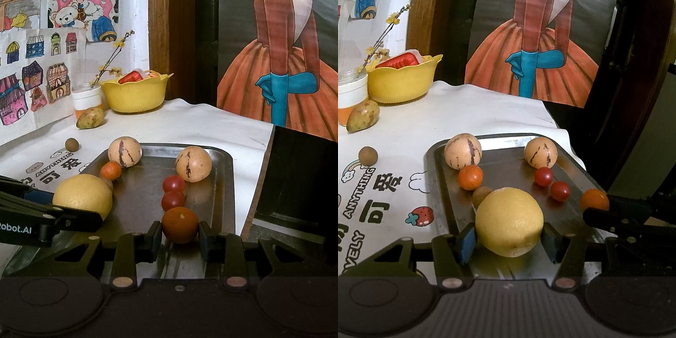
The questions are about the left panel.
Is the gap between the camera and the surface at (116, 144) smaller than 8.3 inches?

nope

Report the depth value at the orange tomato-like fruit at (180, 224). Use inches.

5.2 inches

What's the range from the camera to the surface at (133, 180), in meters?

0.254 meters

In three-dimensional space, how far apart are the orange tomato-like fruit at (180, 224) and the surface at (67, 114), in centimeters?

49.0 centimeters

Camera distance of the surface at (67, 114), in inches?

18.7 inches

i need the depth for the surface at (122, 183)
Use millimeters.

251 millimeters

